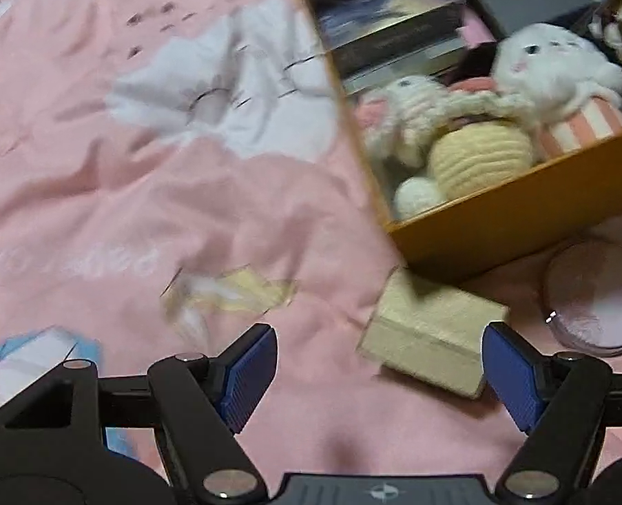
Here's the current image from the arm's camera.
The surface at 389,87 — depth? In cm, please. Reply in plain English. Along the camera's viewing axis, the surface at 389,87 is 29.3 centimetres out.
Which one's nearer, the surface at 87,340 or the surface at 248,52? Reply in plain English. Looking at the surface at 87,340 and the surface at 248,52, what sits nearer the lens is the surface at 87,340.
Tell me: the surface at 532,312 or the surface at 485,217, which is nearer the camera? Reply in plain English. In the depth comparison of the surface at 532,312 and the surface at 485,217, the closer one is the surface at 485,217.
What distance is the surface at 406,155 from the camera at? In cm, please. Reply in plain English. The range from the camera to the surface at 406,155 is 25.3 centimetres.
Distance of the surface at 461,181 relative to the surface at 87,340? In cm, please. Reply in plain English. The straight-line distance between the surface at 87,340 and the surface at 461,181 is 20.1 centimetres.
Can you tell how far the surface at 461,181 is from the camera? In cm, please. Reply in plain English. From where the picture was taken, the surface at 461,181 is about 23.0 centimetres away.
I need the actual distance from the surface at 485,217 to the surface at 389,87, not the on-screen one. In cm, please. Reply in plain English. Going straight from the surface at 485,217 to the surface at 389,87 covers 12.2 centimetres.
